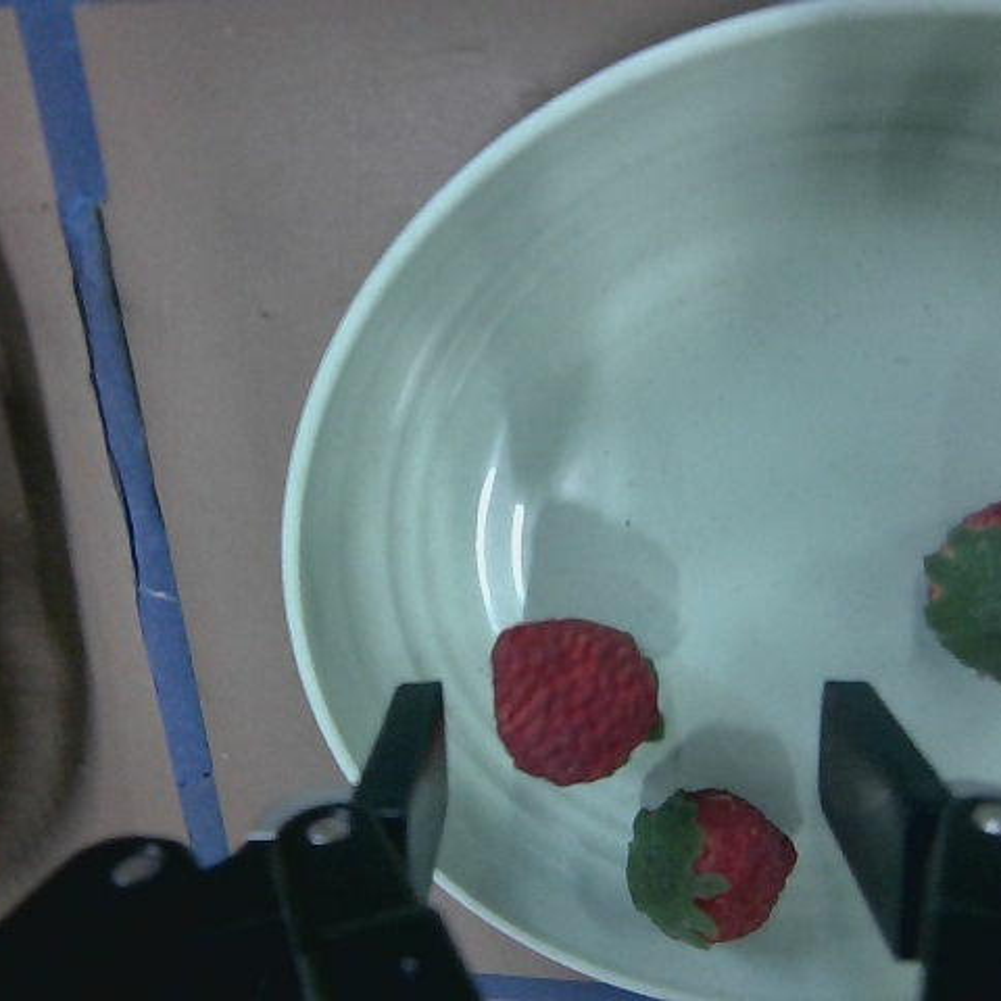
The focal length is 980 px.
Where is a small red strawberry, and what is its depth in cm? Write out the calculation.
Location: (574, 678)
Endpoints: (567, 620), (584, 780)
Size in pixels = √((584 − 567)² + (780 − 620)²) = 161 px
True size ≈ 3.1 cm
Depth = focal length × true size / size in pixels = 980 × 3.1 / 161 = 18.9 cm
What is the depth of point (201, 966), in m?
0.097
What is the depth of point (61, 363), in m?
0.187
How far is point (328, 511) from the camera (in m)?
0.176
